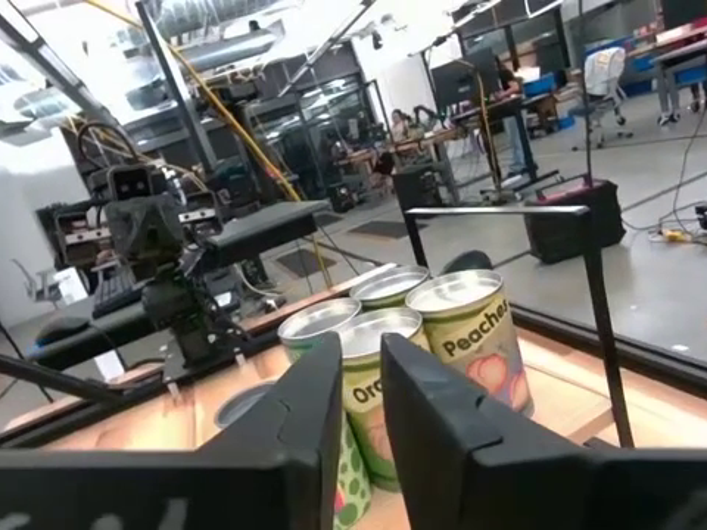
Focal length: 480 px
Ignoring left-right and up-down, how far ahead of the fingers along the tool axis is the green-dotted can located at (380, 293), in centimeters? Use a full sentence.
Only counting the approach direction, the green-dotted can located at (380, 293) is forward of the fingertip plane by 25.9cm.
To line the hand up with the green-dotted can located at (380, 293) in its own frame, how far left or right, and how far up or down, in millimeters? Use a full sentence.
The sideways and vertical offset from the gripper's axis to the green-dotted can located at (380, 293) is 37mm right and 100mm down.
